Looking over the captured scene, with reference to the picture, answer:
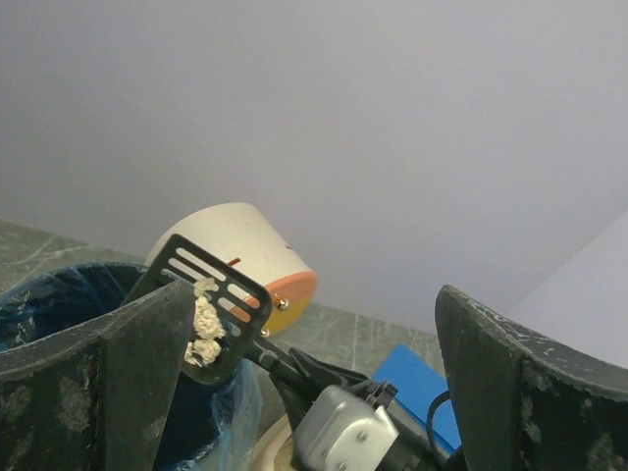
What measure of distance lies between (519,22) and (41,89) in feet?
2.344

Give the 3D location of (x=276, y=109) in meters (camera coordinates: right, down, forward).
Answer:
(-0.060, -0.201, 0.681)

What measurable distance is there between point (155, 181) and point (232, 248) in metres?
0.231

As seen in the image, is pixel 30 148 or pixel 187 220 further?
pixel 30 148

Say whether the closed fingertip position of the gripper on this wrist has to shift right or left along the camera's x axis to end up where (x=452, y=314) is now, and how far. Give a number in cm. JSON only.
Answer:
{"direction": "right", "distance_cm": 4.2}

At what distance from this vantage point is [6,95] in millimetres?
632

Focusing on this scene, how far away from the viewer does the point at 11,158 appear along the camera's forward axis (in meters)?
0.696

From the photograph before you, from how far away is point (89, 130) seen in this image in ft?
2.221

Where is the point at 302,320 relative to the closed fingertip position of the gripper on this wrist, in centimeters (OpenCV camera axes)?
(-2.4, 16.9, 78.5)

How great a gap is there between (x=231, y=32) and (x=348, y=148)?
0.262 m

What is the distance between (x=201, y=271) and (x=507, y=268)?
0.815 m

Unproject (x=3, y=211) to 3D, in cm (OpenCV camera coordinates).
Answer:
(-54.5, -4.2, 75.8)

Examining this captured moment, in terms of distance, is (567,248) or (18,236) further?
(567,248)

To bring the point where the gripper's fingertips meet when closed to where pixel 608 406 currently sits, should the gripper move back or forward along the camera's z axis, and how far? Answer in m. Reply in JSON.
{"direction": "back", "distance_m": 0.094}

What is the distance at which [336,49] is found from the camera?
0.627 meters

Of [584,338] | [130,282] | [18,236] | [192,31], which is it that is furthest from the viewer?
[584,338]

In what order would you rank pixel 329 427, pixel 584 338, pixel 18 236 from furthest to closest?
1. pixel 584 338
2. pixel 18 236
3. pixel 329 427

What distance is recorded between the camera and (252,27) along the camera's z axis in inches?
23.56

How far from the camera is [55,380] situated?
0.249ft

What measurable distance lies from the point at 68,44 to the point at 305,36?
0.328m

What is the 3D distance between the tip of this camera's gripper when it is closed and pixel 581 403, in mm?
97

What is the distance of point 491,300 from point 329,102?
0.684 meters

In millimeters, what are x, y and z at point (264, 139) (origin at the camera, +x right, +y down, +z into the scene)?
(-82, -160, 713)

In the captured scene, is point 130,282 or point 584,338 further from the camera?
point 584,338

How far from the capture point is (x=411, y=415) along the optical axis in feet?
2.878

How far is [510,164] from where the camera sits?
790 mm

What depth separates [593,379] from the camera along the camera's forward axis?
0.219 feet
